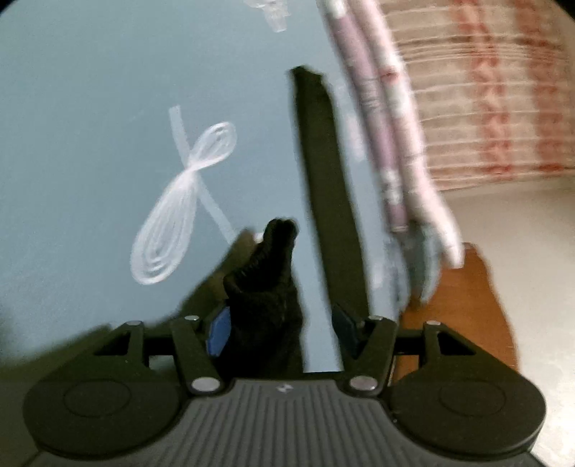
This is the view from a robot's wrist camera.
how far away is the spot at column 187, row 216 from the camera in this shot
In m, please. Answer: 0.164 m
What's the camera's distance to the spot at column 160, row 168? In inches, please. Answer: 5.7 in
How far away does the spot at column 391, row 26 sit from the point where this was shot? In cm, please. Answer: 153.6 cm
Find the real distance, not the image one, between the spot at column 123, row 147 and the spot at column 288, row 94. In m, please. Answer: 0.262 m
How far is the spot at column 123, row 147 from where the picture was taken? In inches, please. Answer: 4.8 in
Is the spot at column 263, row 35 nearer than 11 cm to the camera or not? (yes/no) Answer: no
